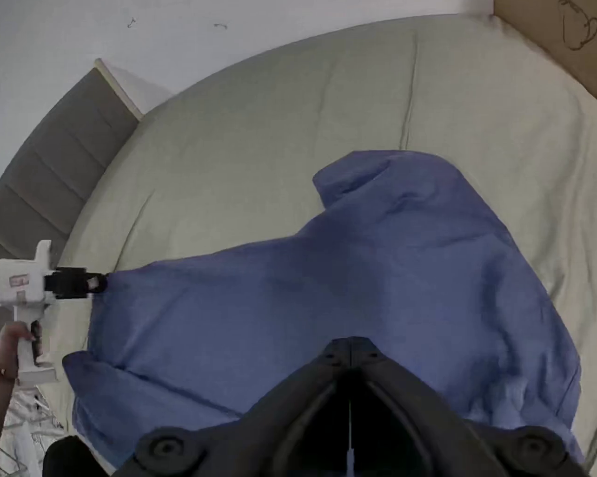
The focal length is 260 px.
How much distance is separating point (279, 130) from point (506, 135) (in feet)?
1.166

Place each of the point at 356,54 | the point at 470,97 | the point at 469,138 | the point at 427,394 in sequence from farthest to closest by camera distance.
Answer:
the point at 356,54 → the point at 470,97 → the point at 469,138 → the point at 427,394

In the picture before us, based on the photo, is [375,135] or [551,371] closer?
[551,371]

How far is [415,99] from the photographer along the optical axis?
0.347 metres

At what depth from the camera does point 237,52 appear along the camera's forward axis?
2.668ft

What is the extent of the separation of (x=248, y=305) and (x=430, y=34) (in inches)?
28.16

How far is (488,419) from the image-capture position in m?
0.130

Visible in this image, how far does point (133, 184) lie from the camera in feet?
1.989

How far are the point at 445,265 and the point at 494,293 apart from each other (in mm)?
53

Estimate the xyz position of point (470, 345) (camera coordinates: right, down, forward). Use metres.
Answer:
(0.134, 0.088, 0.169)

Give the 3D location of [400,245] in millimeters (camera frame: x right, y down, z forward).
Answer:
(99, 8, 244)

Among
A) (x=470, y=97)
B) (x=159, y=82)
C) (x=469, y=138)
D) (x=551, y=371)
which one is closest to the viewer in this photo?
(x=551, y=371)

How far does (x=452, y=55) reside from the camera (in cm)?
38.5

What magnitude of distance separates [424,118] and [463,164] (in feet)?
0.347

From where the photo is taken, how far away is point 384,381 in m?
0.071

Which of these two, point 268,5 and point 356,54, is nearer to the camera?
point 356,54

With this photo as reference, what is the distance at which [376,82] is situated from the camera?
0.410 metres

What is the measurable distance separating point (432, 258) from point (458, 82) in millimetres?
335

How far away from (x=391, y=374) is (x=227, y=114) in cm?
62.8

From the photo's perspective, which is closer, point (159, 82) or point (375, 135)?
point (375, 135)

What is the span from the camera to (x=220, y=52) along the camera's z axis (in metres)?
0.812

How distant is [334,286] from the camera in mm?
250

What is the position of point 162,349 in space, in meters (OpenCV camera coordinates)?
(-0.181, 0.140, 0.298)
